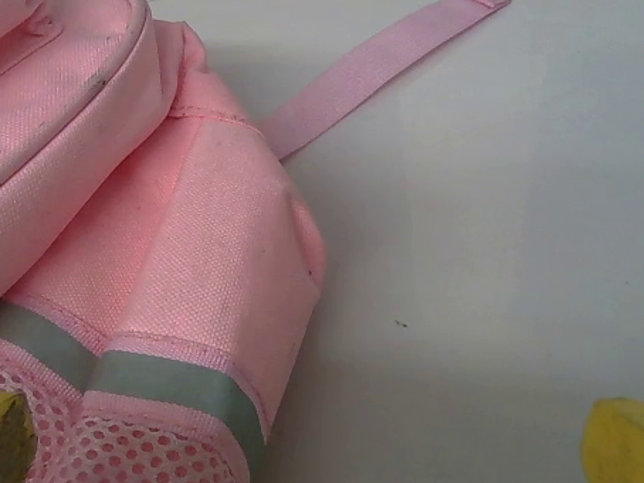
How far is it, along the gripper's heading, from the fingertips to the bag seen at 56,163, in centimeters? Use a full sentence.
Counting only the direction the gripper points, the bag seen at 56,163 is ahead of the jaw tips by 5.8 centimeters.

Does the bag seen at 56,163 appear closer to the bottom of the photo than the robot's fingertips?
No.

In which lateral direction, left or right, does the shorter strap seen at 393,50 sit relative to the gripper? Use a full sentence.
The lateral correction needed for the shorter strap seen at 393,50 is to the right.

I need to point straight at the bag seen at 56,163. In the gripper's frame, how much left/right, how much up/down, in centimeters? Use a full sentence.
To line the gripper up with the bag seen at 56,163 in its own frame, it should move 6.1 centimeters left and 2.5 centimeters up.

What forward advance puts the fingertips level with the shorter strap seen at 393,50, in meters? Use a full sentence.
To be level with the shorter strap seen at 393,50, the gripper must still advance 0.215 meters.

